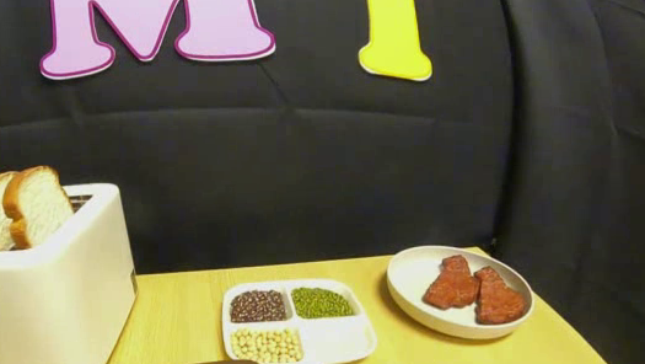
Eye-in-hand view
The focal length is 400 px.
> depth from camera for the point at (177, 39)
52.6 cm
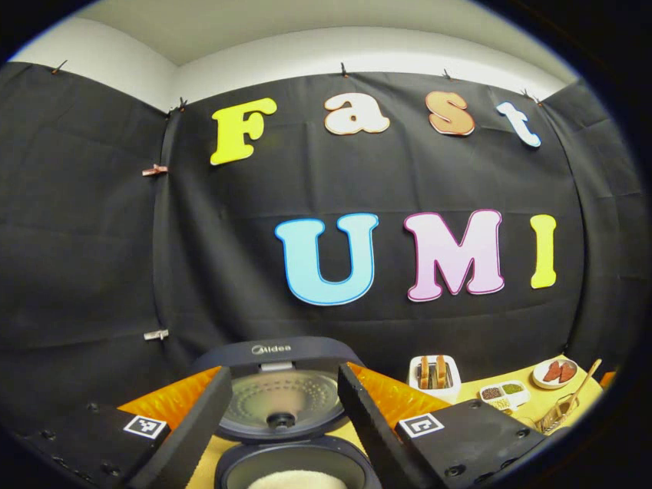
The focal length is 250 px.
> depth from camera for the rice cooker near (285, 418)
24.5 cm
